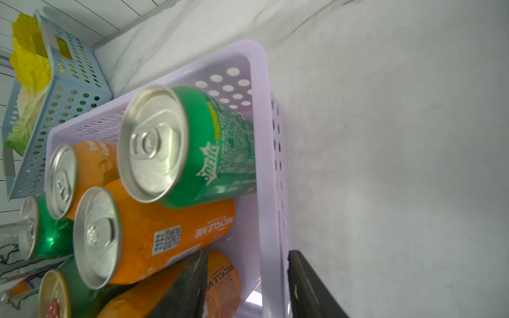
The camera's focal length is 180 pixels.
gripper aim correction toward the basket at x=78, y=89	left by 28.3 cm and up by 5.2 cm
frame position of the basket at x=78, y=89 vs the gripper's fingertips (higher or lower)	higher
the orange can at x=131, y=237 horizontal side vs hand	left
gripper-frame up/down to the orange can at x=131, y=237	up by 0.7 cm
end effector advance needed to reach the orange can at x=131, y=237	0.7 cm
